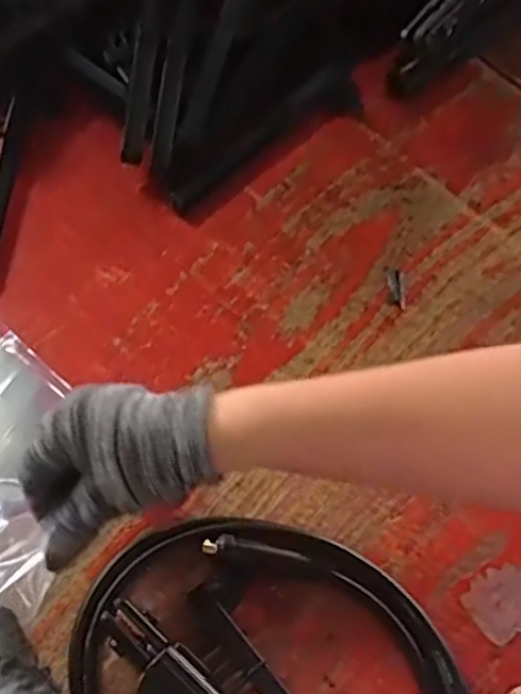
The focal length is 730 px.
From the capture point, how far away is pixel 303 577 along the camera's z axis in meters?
0.462

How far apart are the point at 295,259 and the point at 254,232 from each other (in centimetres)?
3.8

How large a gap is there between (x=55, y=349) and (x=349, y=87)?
30.8 cm

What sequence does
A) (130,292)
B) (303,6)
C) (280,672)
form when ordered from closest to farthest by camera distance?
(280,672) < (130,292) < (303,6)

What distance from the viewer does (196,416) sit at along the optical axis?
358 millimetres

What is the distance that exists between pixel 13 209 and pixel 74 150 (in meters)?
0.072

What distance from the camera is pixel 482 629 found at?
0.466m

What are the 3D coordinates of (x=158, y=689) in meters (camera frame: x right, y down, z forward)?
(-0.060, 0.206, 0.400)

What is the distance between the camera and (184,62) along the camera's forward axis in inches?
24.51

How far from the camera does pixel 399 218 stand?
60.7 centimetres

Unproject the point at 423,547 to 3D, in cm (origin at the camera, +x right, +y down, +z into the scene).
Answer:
(10.7, 13.7, 48.5)

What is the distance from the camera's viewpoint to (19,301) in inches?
21.24

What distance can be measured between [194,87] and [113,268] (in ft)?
0.530

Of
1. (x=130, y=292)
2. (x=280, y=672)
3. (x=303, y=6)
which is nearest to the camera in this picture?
(x=280, y=672)

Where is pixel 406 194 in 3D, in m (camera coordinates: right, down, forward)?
(0.106, -0.107, 0.615)

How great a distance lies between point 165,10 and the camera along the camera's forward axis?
0.631 meters

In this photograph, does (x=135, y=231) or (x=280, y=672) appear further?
(x=135, y=231)

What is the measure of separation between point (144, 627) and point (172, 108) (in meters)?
0.398

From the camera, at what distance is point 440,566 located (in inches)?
18.91

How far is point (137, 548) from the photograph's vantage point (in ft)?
1.503

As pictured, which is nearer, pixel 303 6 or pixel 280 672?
pixel 280 672

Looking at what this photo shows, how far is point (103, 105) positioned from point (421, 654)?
0.472 metres
